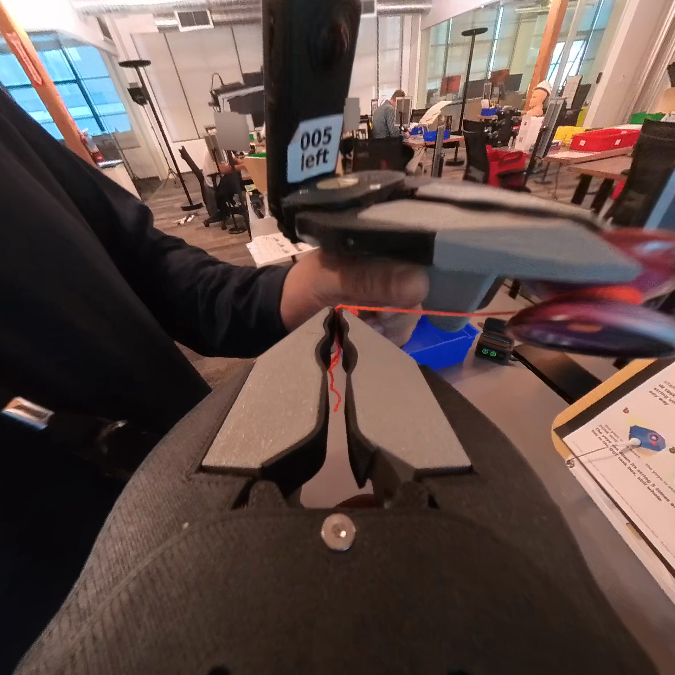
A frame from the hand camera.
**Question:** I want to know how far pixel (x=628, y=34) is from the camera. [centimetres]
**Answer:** 462.3 centimetres from the camera.

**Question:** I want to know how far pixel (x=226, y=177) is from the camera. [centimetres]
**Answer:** 359.9 centimetres from the camera.

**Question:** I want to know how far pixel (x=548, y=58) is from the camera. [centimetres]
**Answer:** 463.4 centimetres from the camera.

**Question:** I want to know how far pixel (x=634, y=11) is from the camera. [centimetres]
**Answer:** 444.1 centimetres from the camera.

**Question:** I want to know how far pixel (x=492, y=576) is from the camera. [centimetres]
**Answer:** 4.5 centimetres from the camera.

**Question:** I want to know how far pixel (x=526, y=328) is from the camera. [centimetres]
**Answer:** 11.9 centimetres from the camera.

